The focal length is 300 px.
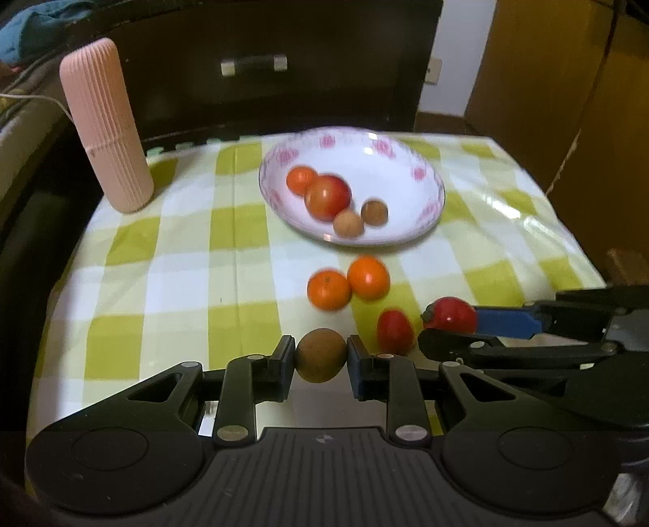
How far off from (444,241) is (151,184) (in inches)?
12.56

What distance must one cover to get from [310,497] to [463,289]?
9.78 inches

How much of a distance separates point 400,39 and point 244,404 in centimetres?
49.5

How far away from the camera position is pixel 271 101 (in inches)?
15.68

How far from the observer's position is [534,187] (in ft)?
1.125

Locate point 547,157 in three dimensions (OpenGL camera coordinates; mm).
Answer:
(597, 320, -609)

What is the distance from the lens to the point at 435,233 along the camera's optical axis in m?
0.288

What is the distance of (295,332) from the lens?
0.734 feet

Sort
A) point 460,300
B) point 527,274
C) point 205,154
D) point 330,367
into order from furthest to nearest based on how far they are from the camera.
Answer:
point 205,154 > point 527,274 > point 460,300 > point 330,367

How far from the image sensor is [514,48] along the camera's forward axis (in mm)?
568

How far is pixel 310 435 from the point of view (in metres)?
0.061

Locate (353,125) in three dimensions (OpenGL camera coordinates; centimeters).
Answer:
(4.7, 25.4, -46.4)

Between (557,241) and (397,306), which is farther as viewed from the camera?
(557,241)

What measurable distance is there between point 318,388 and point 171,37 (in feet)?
1.468

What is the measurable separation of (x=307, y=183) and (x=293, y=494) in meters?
0.267

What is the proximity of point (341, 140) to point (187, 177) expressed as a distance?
187 mm

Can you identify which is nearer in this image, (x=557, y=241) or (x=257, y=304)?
(x=257, y=304)

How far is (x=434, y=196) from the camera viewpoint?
0.926 ft

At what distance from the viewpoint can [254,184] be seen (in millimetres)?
314

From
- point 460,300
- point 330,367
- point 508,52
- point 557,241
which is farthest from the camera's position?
point 508,52

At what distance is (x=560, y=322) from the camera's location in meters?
0.131

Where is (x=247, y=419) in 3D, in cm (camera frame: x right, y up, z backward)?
(-1.9, -3.5, -6.8)

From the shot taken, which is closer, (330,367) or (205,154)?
(330,367)
